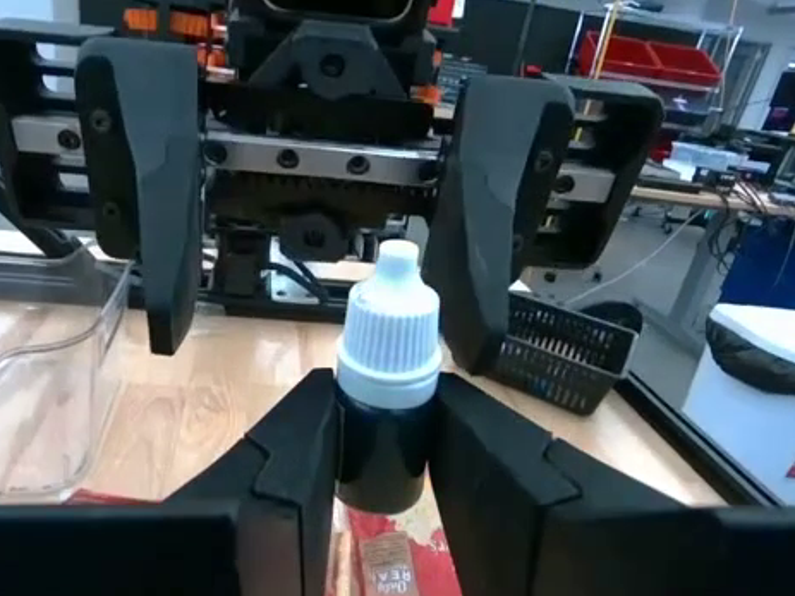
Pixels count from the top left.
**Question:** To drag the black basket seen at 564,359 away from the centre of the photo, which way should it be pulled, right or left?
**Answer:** Right.

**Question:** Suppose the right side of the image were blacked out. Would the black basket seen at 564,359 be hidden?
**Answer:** Yes.

